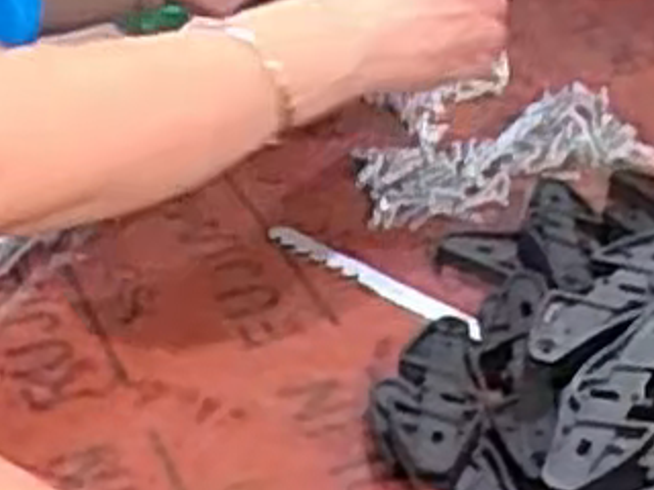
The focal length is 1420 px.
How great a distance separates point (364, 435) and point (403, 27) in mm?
242

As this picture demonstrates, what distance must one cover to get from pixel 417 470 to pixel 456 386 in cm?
6.7

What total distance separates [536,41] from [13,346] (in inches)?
17.95

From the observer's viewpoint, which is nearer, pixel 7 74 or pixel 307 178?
pixel 7 74

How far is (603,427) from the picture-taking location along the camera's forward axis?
621 mm

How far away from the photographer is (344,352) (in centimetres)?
71.3

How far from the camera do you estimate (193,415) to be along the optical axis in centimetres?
67.7

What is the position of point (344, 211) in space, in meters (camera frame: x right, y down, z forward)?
(0.010, -0.019, 0.813)

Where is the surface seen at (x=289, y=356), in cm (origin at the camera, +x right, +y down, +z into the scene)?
(-1.9, 5.6, 71.3)

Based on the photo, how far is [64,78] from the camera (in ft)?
2.14

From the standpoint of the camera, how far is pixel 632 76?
36.97 inches

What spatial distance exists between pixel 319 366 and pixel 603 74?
341mm

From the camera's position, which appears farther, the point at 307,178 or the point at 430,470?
the point at 307,178

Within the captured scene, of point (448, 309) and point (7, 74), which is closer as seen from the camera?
point (7, 74)

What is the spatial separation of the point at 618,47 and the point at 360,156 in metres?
0.21

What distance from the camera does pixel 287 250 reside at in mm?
785

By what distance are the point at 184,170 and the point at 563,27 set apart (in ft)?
1.37

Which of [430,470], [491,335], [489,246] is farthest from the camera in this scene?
[489,246]

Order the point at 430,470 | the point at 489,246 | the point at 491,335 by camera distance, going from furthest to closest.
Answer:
the point at 489,246, the point at 491,335, the point at 430,470

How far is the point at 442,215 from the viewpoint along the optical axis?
2.668ft

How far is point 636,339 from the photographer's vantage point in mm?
657

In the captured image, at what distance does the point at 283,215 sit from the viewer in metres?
0.82

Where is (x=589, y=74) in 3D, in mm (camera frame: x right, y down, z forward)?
(172, -112, 926)
